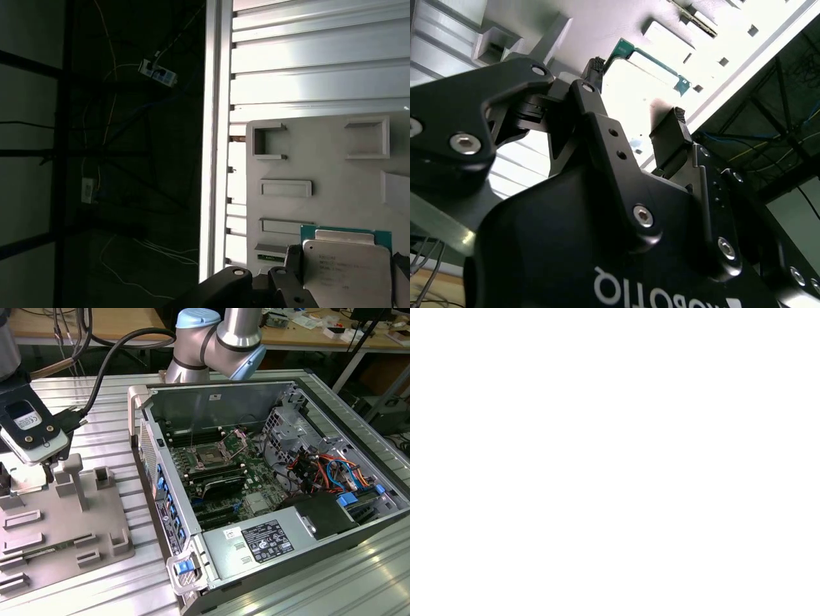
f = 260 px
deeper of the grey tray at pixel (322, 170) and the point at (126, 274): The point at (126, 274).
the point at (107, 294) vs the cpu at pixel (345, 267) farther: The point at (107, 294).
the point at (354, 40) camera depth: 270 millimetres.
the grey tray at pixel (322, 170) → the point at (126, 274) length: 1324 millimetres.
